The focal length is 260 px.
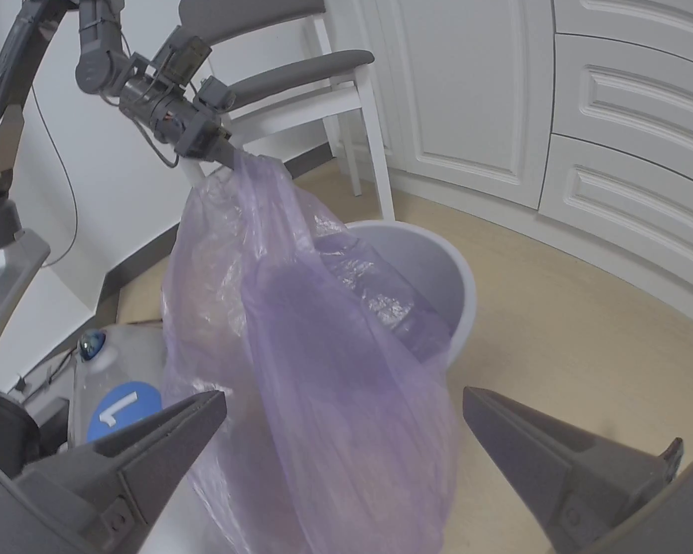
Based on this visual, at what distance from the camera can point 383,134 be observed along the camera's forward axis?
72.5 centimetres

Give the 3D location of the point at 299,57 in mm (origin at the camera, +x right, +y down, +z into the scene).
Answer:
(-194, -933, 873)

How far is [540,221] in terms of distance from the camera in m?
0.51

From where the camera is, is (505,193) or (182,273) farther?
(505,193)

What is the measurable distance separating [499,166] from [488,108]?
132mm

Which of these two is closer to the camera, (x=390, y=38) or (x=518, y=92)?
(x=518, y=92)

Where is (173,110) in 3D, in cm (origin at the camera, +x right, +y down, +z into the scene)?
(-19.7, -18.8, 22.3)

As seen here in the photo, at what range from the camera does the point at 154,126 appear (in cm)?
22.8

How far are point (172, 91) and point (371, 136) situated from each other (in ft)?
1.07

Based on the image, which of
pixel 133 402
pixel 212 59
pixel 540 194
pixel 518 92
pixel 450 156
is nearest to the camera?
pixel 133 402

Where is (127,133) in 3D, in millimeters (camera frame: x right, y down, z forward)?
(-788, -512, 664)

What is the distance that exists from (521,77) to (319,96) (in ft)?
1.24

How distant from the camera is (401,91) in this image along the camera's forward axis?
1.870ft

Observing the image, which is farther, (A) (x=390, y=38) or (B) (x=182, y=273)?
(A) (x=390, y=38)

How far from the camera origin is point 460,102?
47.7 centimetres

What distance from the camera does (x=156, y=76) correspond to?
201 millimetres

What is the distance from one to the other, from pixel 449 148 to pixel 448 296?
0.49m

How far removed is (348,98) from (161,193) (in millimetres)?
863

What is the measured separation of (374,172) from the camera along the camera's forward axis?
481 mm

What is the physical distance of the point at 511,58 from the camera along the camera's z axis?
33.1 centimetres

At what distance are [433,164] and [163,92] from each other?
0.64 m

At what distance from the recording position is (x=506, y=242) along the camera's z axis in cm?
56.9

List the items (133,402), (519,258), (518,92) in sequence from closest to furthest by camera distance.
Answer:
1. (133,402)
2. (518,92)
3. (519,258)
